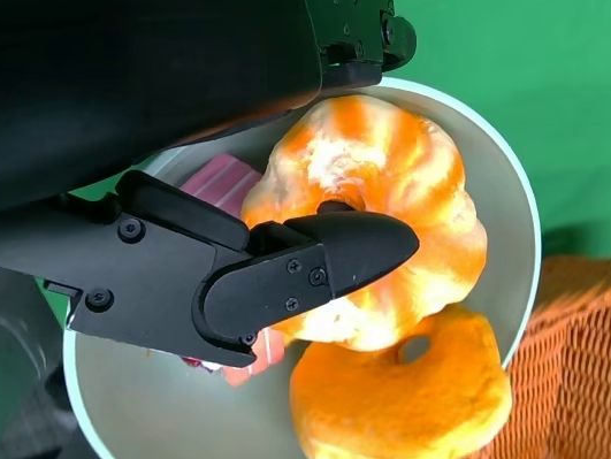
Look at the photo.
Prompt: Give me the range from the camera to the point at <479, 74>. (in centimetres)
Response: It's about 26.8 cm away.

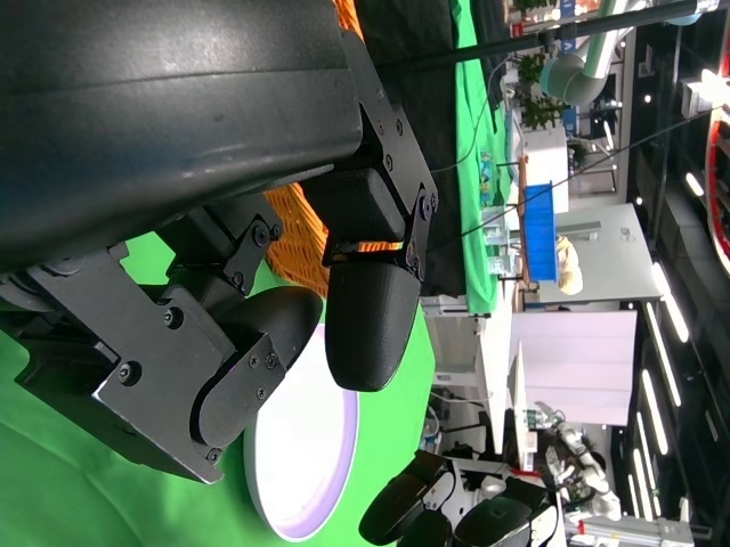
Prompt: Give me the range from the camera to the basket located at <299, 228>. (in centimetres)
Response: It's about 36.3 cm away.

